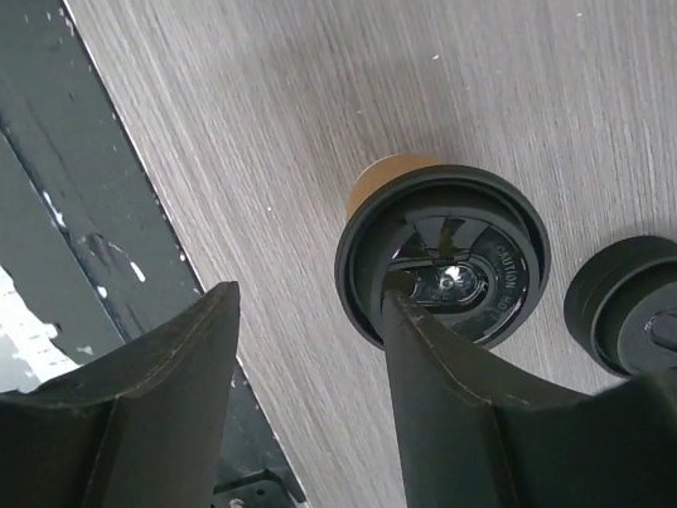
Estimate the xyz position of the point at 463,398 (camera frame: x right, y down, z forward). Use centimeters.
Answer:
(1.8, 2.1, 7.1)

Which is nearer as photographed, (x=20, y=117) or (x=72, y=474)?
(x=72, y=474)

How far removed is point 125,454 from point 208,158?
0.230 m

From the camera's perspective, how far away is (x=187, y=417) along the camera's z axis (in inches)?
3.67

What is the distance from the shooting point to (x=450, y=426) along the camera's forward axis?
0.079m

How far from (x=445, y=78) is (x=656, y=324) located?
0.625 feet

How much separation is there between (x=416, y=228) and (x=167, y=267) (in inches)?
6.98

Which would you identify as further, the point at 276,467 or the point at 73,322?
the point at 276,467

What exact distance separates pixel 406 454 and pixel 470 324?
0.316 ft

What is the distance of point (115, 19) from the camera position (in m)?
0.242

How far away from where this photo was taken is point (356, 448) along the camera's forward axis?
0.370 m

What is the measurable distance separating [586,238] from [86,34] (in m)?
0.312

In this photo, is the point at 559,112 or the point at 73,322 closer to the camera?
the point at 559,112

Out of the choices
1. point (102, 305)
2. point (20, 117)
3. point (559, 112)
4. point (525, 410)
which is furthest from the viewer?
point (102, 305)

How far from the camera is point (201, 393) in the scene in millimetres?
104

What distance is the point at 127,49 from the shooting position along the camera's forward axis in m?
0.248

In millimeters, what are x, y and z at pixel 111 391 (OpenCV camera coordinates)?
(-32, 20, 69)

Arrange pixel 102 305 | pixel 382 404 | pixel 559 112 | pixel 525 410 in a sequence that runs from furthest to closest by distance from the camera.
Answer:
pixel 382 404 > pixel 102 305 > pixel 559 112 > pixel 525 410

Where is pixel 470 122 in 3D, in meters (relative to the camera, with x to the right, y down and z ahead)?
(0.075, -0.074, 0.279)

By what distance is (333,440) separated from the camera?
14.38 inches

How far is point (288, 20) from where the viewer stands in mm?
250

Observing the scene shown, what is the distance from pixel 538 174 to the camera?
11.62 inches

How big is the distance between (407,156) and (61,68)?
0.190m
